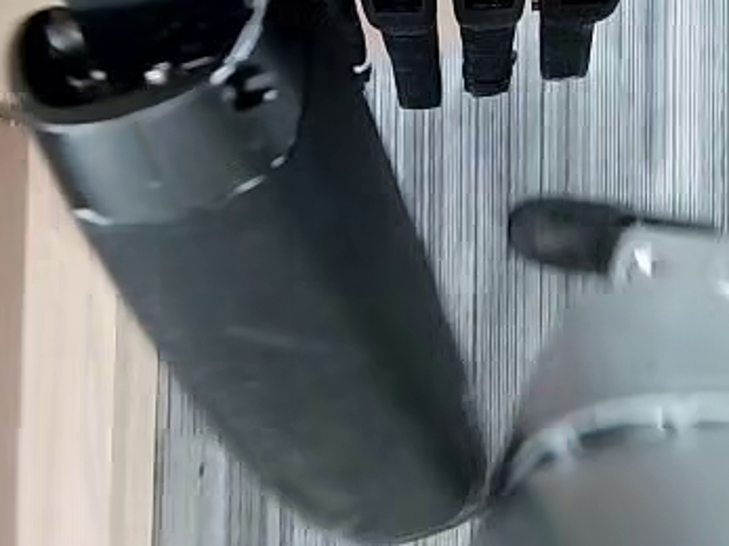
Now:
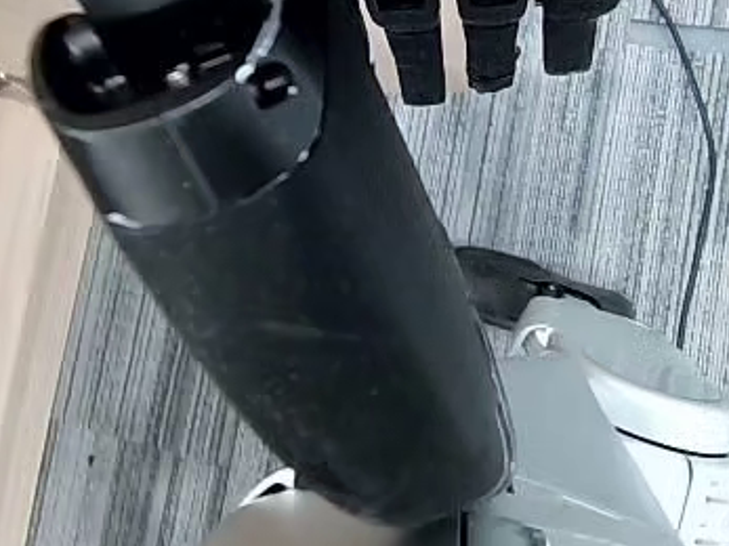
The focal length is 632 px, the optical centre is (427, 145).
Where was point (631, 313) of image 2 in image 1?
[722, 239]
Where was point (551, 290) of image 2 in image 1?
[637, 225]
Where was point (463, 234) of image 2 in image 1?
[534, 185]
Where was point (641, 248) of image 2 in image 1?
[724, 171]
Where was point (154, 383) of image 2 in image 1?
hidden
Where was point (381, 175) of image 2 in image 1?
on the gripper
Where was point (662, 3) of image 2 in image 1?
out of view
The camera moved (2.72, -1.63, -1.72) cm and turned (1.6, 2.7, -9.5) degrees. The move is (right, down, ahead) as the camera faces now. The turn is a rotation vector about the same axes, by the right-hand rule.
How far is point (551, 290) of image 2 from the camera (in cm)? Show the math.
Match in image 1: (637, 225)
Lens distortion: small
Corrected for the turn = (637, 225) rotated by (-1.6, -2.7, 9.5) degrees = (588, 273)
Disparity in x = 588 − 551 = 37 px
Pixels from centre = 588 − 427 = 161 px
Depth = (focal length × move right − pixels from centre × move ahead) / disparity = (632 × 2.72 − 161 × (-1.72)) / 37 = (1719.04 − (-276.92)) / 37 = 1995.96 / 37 = 53.9 cm
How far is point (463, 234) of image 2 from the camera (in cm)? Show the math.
Match in image 1: (534, 185)
Lens distortion: small
Corrected for the turn = (534, 185) rotated by (-1.6, -2.7, 9.5) degrees = (494, 217)
Disparity in x = 494 − 463 = 31 px
Pixels from centre = 494 − 427 = 67 px
Depth = (focal length × move right − pixels from centre × move ahead) / disparity = (632 × 2.72 − 67 × (-1.72)) / 31 = (1719.04 − (-115.24)) / 31 = 1834.28 / 31 = 59.2 cm
